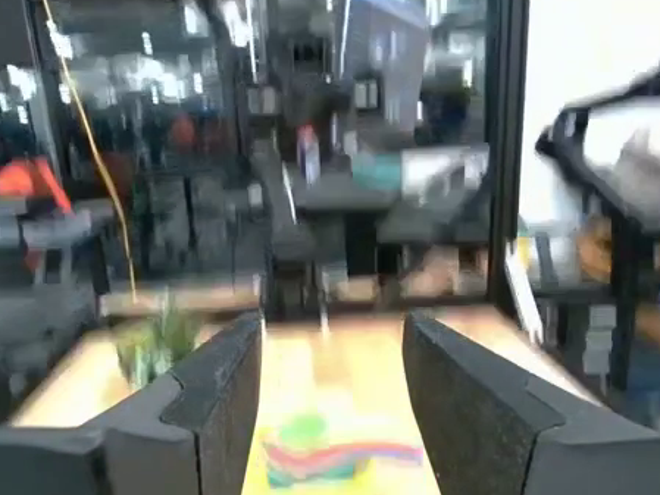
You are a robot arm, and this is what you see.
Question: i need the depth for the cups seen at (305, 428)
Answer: approx. 45.3 centimeters

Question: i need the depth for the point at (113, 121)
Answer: approx. 342.2 centimeters

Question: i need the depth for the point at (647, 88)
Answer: approx. 81.7 centimeters

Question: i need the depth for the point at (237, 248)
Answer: approx. 367.5 centimeters

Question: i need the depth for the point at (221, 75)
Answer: approx. 351.4 centimeters

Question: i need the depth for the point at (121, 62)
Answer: approx. 339.3 centimeters

